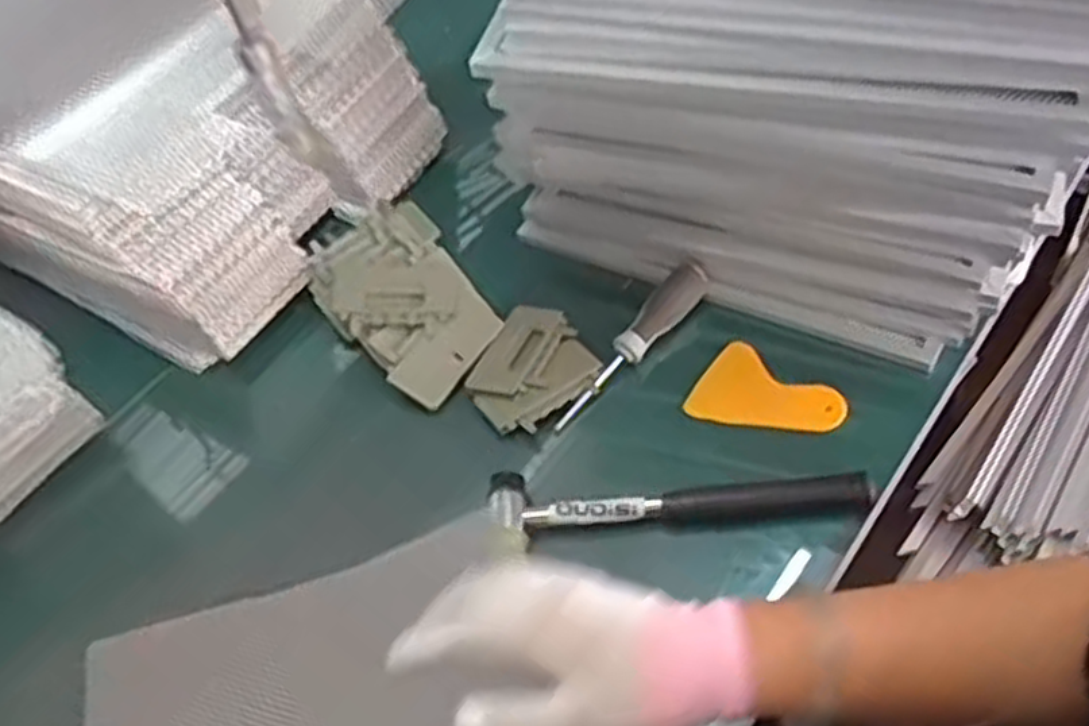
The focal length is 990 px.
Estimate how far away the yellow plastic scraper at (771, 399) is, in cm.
67.6
